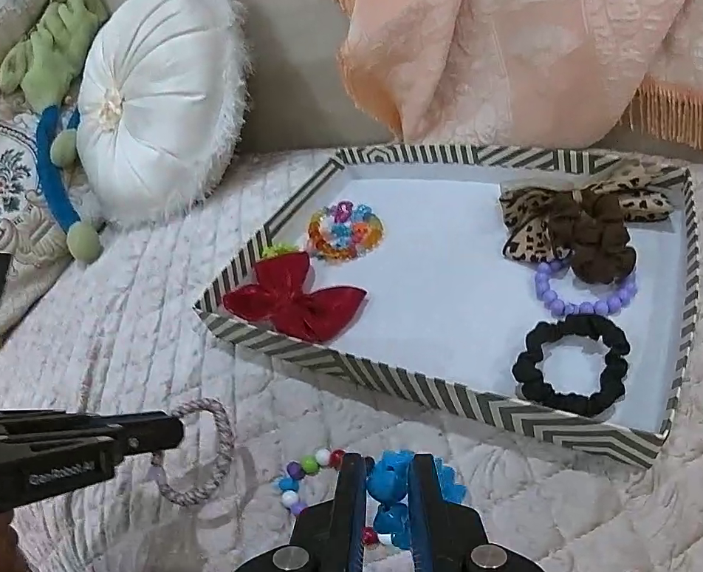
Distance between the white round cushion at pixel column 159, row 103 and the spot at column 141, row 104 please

3.8 cm

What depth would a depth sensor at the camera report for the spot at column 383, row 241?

37.1 cm

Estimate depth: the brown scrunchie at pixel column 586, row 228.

26.1 cm

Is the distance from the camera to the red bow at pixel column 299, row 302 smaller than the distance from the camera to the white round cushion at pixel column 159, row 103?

yes

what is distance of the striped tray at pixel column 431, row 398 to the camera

23.1 cm

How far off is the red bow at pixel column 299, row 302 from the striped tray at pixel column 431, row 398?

13.1 cm

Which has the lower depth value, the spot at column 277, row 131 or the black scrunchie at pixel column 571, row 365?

the black scrunchie at pixel column 571, row 365

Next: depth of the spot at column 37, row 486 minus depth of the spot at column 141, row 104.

-40.0 cm

